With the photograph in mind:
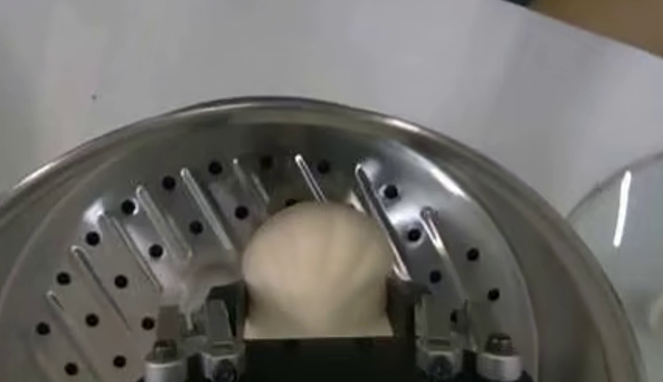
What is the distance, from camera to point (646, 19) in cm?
117.1

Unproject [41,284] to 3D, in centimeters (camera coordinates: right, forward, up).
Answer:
(-13.9, 23.7, -4.5)

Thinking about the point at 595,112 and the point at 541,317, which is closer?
the point at 541,317

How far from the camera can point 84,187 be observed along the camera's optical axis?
0.745ft

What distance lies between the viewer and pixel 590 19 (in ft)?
3.783

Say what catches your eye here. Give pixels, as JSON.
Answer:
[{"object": "bun", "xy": [317, 270]}]

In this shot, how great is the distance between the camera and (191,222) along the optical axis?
244 mm

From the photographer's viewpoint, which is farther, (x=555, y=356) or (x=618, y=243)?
(x=618, y=243)

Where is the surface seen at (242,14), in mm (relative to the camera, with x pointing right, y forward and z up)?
(-65, 370, 129)

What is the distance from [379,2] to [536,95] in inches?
5.60

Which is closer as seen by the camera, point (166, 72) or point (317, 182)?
point (317, 182)

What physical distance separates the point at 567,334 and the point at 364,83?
22.3cm

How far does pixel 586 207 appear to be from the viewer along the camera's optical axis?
423mm

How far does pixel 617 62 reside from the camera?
405mm

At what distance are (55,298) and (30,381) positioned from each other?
45 mm

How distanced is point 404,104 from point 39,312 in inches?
11.06

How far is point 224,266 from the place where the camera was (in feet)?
0.824

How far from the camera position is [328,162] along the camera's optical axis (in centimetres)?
24.9
